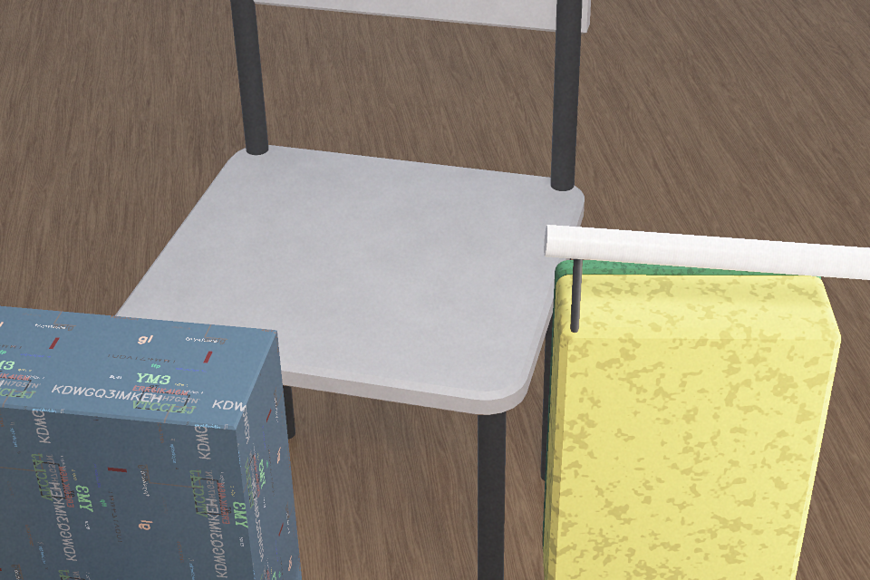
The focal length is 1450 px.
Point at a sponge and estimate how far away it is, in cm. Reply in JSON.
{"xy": [684, 421], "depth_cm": 38.1}
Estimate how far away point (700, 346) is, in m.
0.367
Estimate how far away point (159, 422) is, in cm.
45.5
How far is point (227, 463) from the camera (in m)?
0.461
